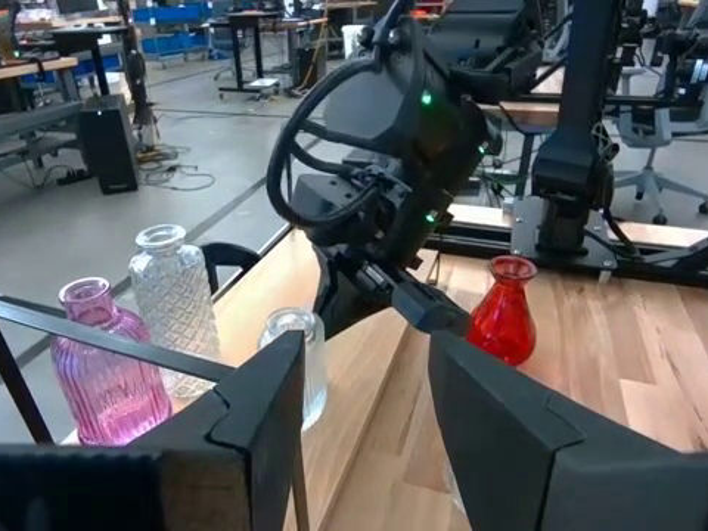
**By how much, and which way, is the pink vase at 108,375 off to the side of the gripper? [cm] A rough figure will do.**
To line the gripper up with the pink vase at 108,375, it needs to move 15 cm left.

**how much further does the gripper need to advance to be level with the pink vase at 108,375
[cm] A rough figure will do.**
Looking down the gripper's axis, the fingertips are behind the pink vase at 108,375 by 16 cm.

